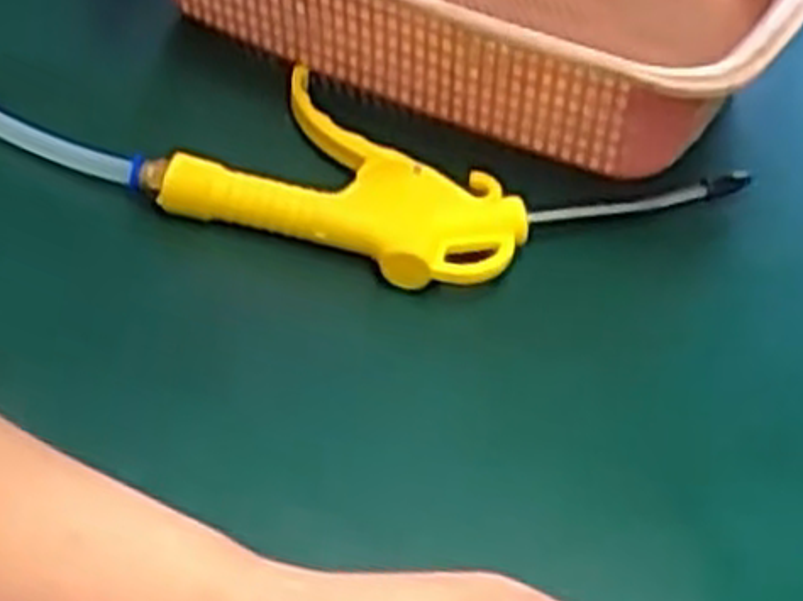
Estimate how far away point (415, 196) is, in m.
0.494
